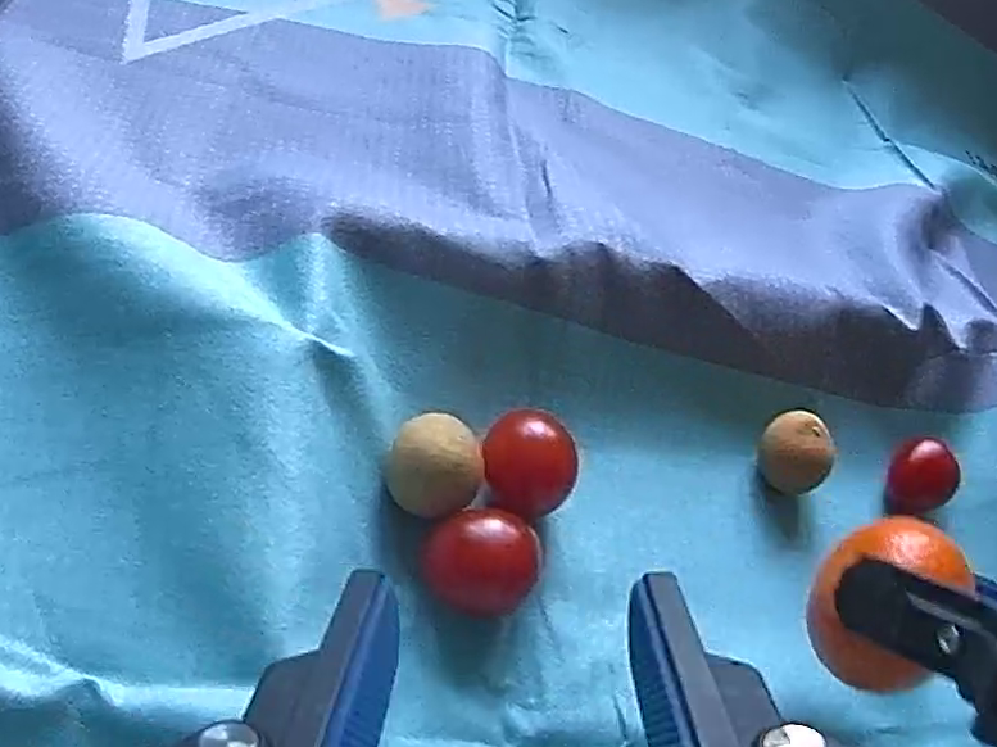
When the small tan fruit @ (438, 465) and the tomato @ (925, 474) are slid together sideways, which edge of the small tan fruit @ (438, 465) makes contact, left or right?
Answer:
right
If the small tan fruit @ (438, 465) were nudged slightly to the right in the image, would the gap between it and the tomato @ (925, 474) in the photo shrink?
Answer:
yes
